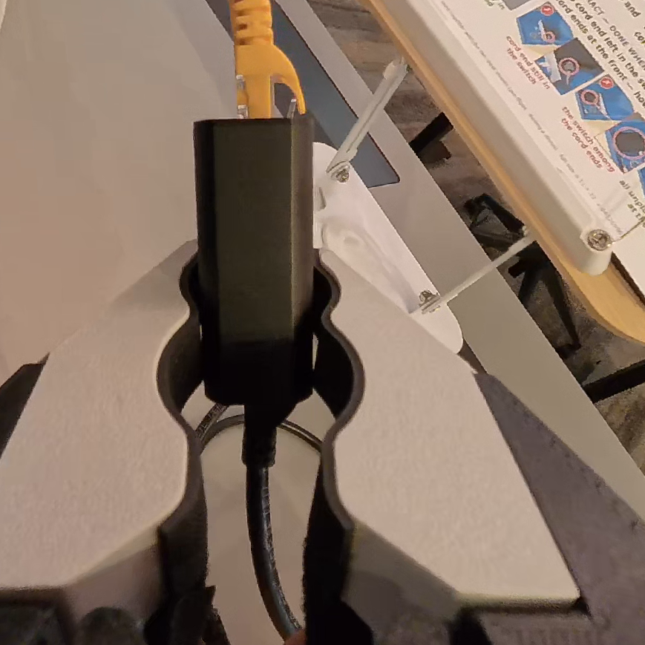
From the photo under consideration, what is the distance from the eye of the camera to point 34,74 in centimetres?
37.8

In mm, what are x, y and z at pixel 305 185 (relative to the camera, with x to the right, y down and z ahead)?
(-4, -24, 103)

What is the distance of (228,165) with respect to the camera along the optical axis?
10.0cm

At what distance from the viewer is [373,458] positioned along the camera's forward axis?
0.081 meters

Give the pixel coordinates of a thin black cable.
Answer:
(268, 545)

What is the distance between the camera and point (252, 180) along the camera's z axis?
0.101 m

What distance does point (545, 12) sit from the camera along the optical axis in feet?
1.213

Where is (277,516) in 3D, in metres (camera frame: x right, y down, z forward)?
(-0.028, 0.107, 0.333)

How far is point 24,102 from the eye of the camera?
361 mm

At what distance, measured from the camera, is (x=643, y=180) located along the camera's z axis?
1.157 feet

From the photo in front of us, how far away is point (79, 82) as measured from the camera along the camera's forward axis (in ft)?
1.319

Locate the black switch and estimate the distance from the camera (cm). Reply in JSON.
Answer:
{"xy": [249, 222], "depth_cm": 10.2}
